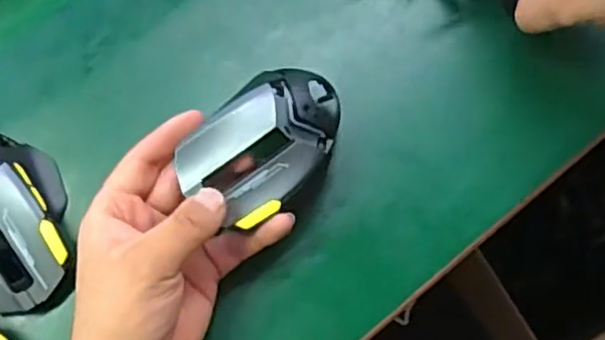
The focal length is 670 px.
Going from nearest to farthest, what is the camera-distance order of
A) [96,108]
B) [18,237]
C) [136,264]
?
[136,264], [18,237], [96,108]

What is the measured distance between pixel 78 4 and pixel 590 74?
346 mm

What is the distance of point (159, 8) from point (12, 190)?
160mm

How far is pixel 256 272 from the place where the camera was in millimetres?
403

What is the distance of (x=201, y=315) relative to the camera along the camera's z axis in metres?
0.37

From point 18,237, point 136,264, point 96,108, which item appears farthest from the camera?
point 96,108

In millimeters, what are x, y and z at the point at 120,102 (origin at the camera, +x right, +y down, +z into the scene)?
(-119, -44, 431)

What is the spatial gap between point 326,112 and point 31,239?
19.1cm

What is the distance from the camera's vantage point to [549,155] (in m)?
0.44

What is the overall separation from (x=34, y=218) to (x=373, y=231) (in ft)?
0.66

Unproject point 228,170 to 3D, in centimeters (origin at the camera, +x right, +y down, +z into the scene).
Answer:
(-4.2, 0.0, 37.0)

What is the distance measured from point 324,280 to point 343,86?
129 mm

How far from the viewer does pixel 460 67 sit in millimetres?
453

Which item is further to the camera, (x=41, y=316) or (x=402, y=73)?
(x=402, y=73)

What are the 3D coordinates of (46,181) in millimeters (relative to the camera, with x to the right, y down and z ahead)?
(-157, 7, 400)

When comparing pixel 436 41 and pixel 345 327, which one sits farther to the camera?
pixel 436 41

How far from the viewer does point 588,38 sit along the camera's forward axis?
1.526 ft

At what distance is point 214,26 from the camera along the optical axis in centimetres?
44.9

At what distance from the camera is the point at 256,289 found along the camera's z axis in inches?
15.72

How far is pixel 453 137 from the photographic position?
0.44 metres

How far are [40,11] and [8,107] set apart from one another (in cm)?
7.1

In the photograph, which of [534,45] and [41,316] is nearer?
[41,316]

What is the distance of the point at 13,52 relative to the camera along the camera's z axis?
43.4 centimetres
